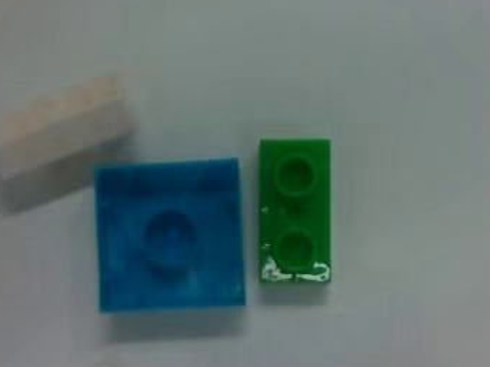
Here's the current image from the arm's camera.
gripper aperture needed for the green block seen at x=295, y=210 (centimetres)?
1.5 centimetres
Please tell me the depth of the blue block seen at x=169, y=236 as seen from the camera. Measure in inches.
7.5 inches
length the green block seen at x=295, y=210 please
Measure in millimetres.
31 millimetres
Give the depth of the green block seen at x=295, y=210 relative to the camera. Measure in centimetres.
18.7 centimetres
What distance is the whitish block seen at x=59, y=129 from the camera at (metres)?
0.186 metres
